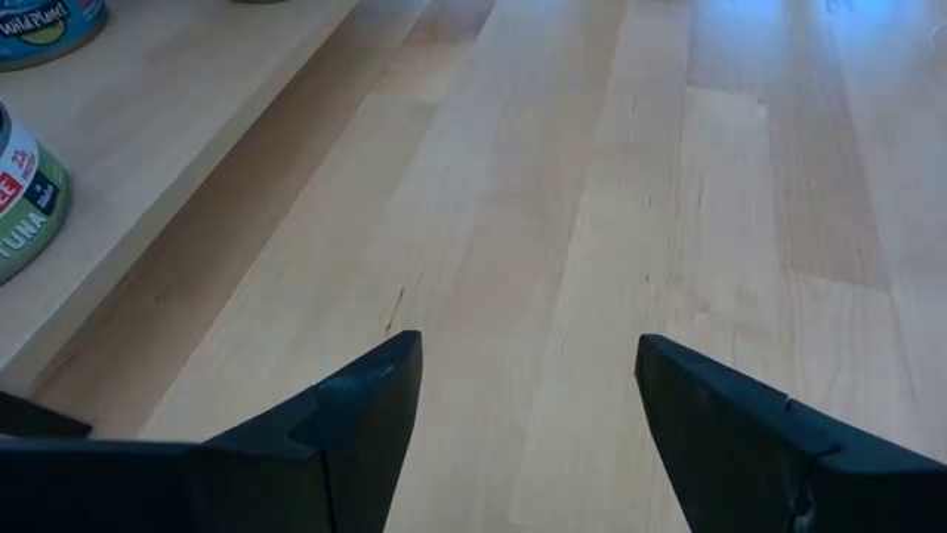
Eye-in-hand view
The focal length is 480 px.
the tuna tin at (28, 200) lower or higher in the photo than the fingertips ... Higher
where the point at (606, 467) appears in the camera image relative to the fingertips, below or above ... Below
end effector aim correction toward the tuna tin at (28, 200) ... Left 0.161 m, up 0.024 m
